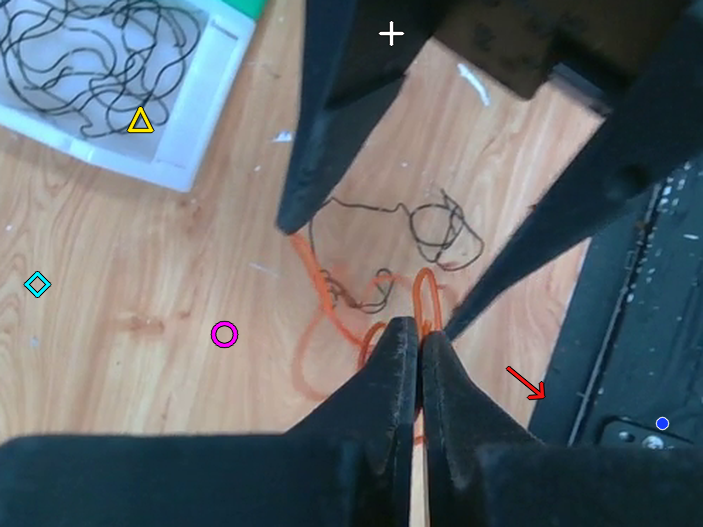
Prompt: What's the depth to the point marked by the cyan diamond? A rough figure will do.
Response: Roughly 46 cm

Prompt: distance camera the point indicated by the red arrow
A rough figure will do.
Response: Roughly 43 cm

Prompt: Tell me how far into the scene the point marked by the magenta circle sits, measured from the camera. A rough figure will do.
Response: Roughly 45 cm

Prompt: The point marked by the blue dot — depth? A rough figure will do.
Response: Roughly 41 cm

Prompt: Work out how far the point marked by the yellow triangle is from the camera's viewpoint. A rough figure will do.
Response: Roughly 44 cm

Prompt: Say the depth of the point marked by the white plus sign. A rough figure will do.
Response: Roughly 16 cm

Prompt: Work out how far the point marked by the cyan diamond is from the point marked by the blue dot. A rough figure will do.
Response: Roughly 46 cm

